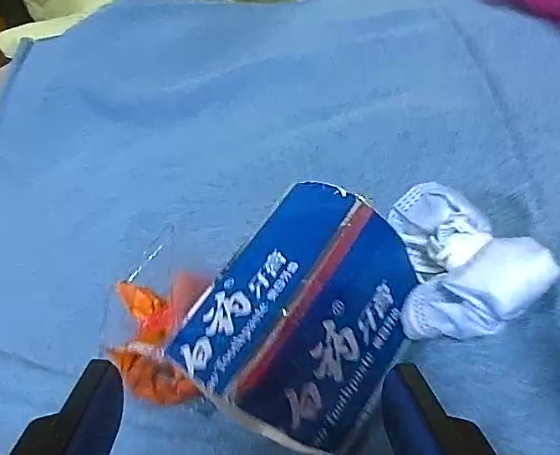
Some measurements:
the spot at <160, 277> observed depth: 293mm.
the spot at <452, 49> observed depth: 331mm.
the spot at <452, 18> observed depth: 366mm.
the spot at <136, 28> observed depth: 513mm.
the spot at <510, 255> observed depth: 166mm.
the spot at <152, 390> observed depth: 214mm.
